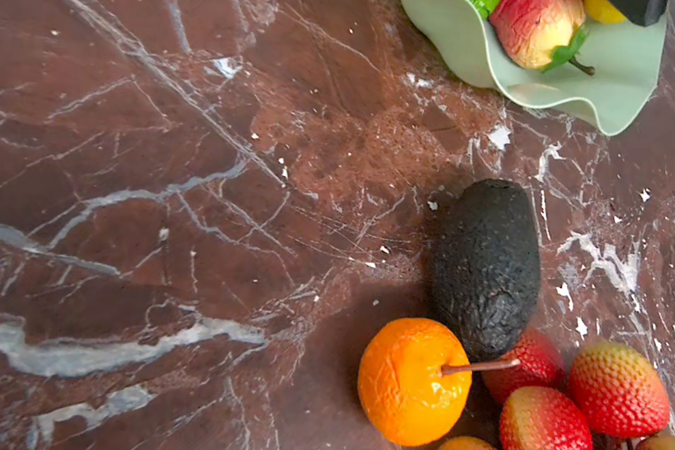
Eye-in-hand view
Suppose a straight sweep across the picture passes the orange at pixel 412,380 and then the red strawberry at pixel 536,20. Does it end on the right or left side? right
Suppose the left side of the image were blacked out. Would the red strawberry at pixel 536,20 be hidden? no
